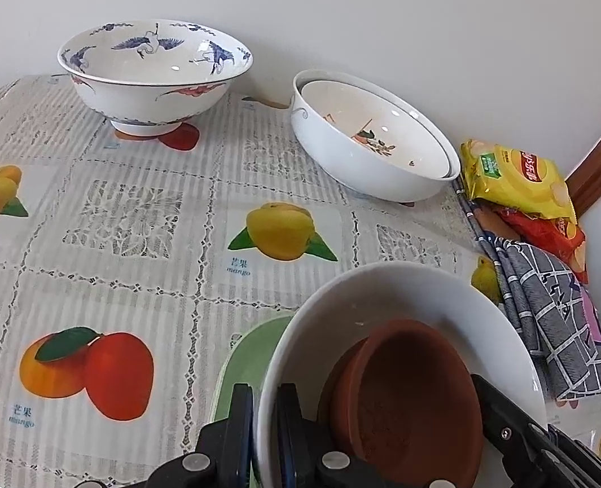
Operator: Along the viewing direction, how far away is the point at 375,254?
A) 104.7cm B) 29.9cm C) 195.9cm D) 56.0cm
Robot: B
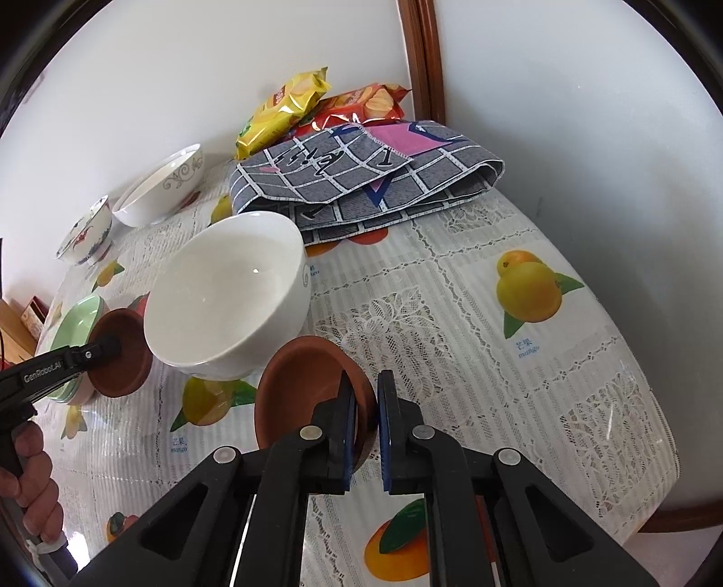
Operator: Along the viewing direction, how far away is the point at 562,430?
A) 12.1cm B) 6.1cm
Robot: A
